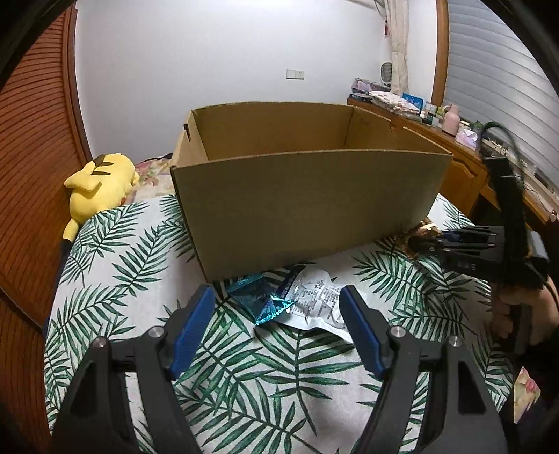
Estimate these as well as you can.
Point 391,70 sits 1.48 metres from the camera.
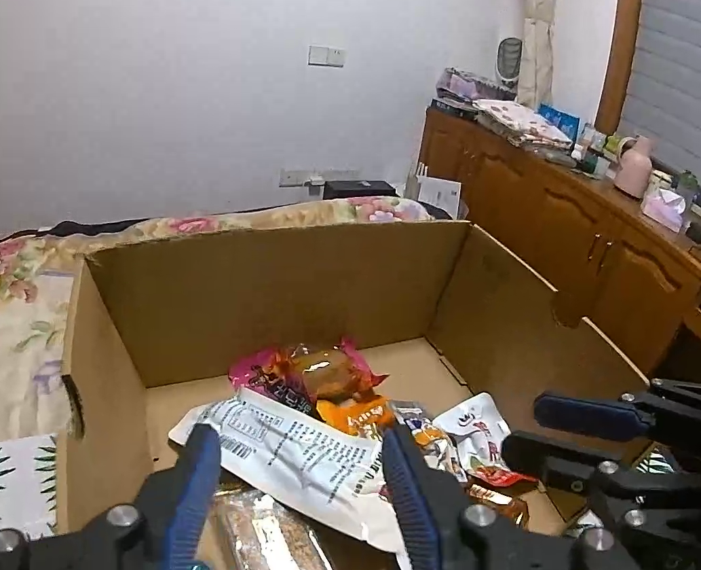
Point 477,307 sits 0.34 metres from the camera.
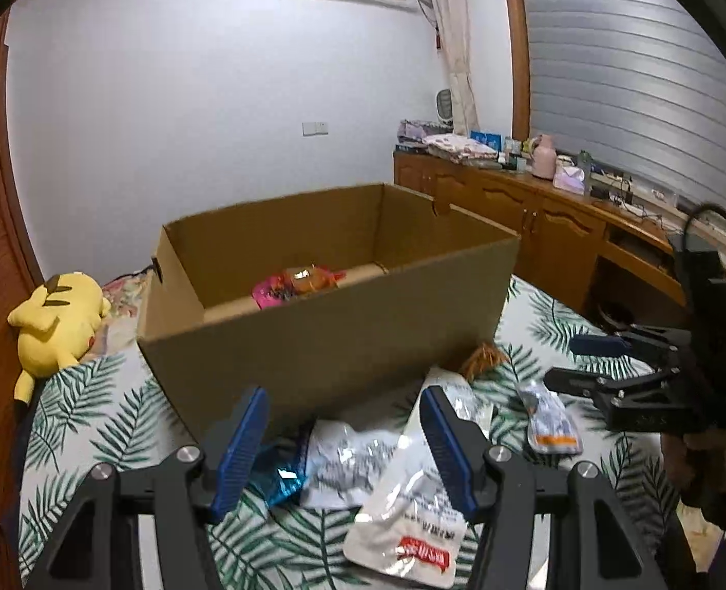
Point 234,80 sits 1.40 metres from the camera.
